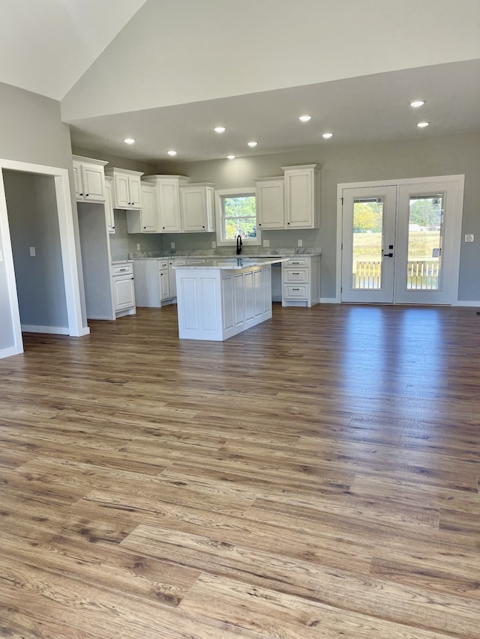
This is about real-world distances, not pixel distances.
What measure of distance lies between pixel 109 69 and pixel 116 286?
10.9ft

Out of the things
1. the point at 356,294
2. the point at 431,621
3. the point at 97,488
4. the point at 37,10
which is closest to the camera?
the point at 431,621

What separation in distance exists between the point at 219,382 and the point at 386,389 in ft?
4.65

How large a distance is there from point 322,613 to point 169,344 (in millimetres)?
4332

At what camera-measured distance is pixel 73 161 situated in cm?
649

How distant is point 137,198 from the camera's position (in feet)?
27.9

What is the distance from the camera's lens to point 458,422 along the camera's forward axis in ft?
10.1

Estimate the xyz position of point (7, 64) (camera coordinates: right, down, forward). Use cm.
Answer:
(-245, -268, 485)

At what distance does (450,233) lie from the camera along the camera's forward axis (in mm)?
7781

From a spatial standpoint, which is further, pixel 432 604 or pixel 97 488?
pixel 97 488

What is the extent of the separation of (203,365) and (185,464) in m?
2.09

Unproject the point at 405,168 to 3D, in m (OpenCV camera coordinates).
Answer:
(2.82, -2.58, 7.85)

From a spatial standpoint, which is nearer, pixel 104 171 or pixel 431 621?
pixel 431 621

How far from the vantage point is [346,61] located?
4.50 meters

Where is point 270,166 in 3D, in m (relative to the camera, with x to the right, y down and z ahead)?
(0.58, -2.91, 8.77)

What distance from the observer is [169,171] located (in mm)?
9711

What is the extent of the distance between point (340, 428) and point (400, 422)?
1.40 feet

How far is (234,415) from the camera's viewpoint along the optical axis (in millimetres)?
3316

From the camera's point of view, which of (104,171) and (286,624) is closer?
(286,624)

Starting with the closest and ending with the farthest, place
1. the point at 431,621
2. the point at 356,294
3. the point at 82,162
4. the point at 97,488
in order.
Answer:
1. the point at 431,621
2. the point at 97,488
3. the point at 82,162
4. the point at 356,294

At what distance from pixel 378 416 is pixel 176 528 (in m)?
1.73

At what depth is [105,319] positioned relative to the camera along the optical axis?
766 cm

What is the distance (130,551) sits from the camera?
1.87m
